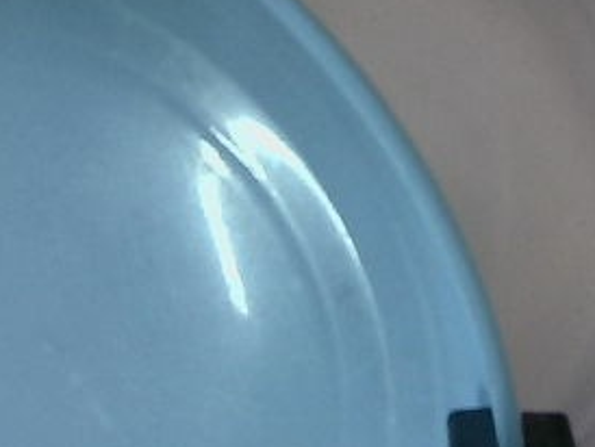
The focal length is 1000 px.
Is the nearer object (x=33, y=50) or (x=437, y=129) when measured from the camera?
(x=33, y=50)

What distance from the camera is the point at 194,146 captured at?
7.16 inches

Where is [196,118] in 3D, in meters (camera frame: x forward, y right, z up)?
(0.180, -0.018, 0.019)

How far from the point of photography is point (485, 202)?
217mm

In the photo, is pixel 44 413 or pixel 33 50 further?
pixel 44 413

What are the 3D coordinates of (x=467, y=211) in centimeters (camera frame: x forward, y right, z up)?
(22.0, 3.7, 0.2)

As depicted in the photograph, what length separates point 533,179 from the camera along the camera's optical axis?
209 mm

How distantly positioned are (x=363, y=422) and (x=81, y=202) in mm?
66

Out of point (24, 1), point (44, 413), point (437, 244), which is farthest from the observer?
point (44, 413)

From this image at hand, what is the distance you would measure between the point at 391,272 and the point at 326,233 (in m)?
0.014

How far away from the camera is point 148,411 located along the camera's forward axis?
202mm

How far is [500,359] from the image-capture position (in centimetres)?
15.6

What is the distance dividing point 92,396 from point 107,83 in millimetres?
62

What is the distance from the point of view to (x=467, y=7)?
20.7cm

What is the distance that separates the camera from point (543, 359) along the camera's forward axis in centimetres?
21.7

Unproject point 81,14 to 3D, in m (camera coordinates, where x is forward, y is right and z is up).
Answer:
(0.181, -0.038, 0.037)

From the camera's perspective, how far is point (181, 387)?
0.197m

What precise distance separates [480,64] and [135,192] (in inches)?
2.99

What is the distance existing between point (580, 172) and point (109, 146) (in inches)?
3.66

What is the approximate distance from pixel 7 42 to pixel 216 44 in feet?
0.135

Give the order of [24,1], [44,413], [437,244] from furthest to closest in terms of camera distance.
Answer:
[44,413] > [24,1] > [437,244]

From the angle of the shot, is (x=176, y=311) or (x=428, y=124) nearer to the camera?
(x=176, y=311)

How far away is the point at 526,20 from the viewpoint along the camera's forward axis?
0.199m
